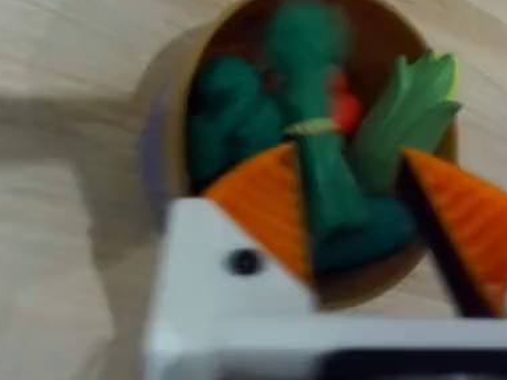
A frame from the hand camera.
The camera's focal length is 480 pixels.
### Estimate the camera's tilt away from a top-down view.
26 degrees

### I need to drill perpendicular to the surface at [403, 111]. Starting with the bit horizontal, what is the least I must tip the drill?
28 degrees

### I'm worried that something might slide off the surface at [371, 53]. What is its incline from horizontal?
75 degrees

